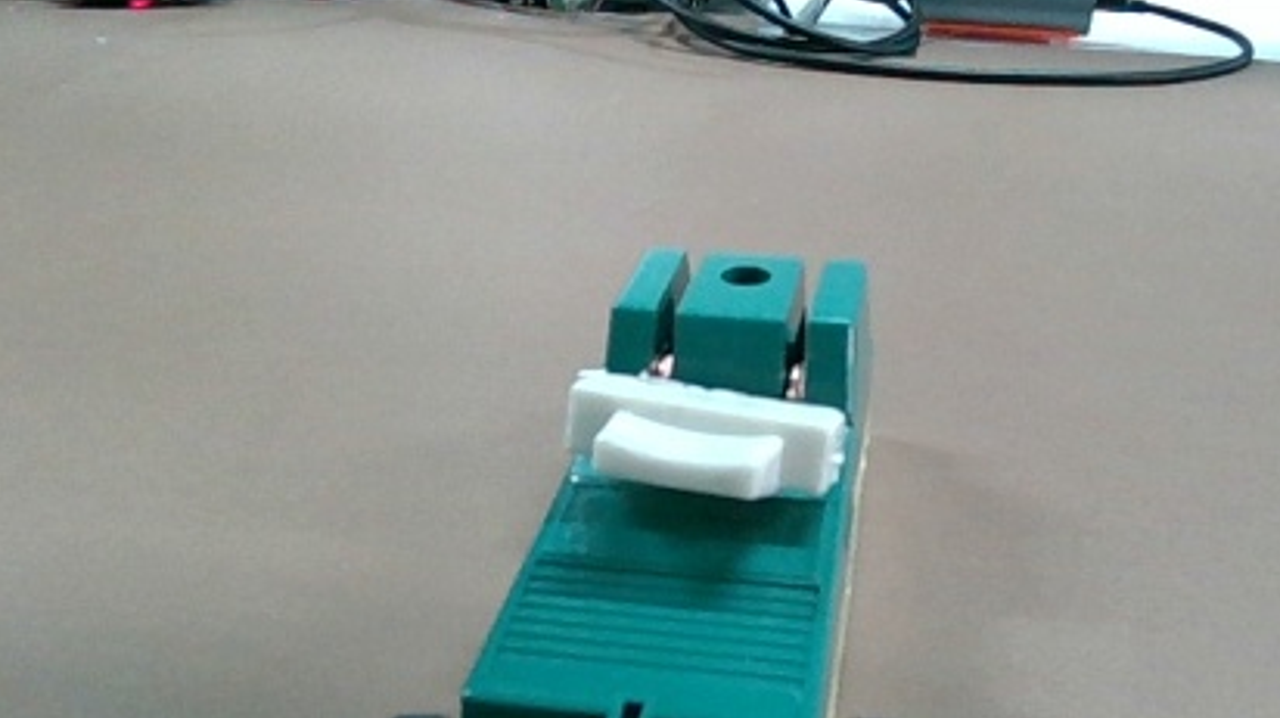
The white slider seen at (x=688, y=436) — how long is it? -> 3.8 cm
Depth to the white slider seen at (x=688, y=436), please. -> 16.3 cm
